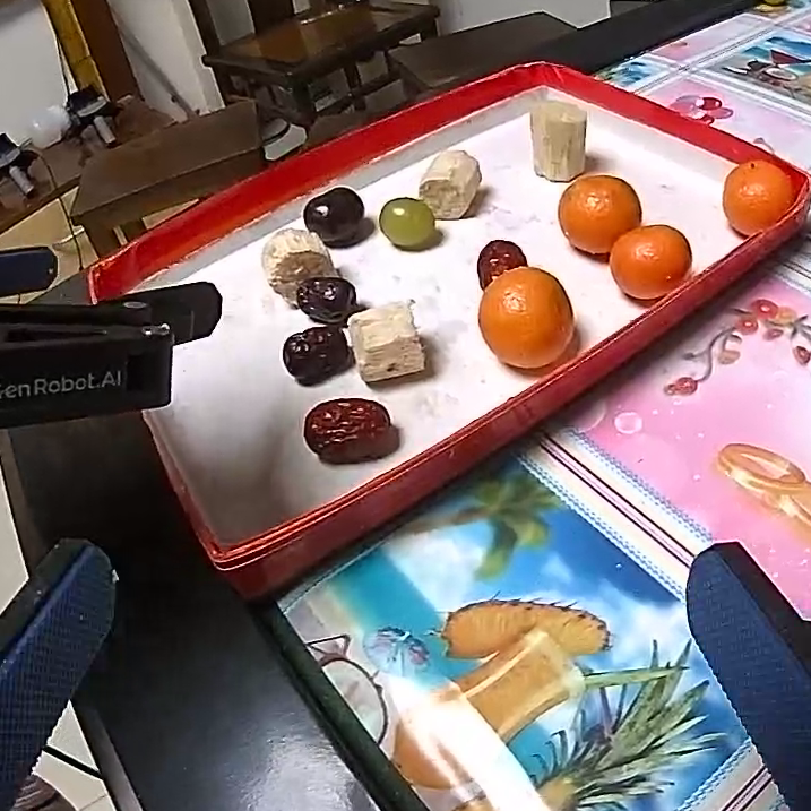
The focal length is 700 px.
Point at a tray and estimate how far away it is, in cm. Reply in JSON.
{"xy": [286, 529], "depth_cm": 19.6}
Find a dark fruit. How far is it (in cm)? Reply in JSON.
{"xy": [324, 300], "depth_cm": 29.1}
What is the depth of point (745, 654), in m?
0.085
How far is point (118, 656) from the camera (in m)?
0.200
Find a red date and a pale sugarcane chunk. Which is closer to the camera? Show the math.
Red date: at (343, 433), depth ≈ 23.7 cm
Pale sugarcane chunk: at (449, 182), depth ≈ 32.8 cm
Depths: 23.7 < 32.8
Answer: red date
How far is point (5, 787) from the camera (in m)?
0.066
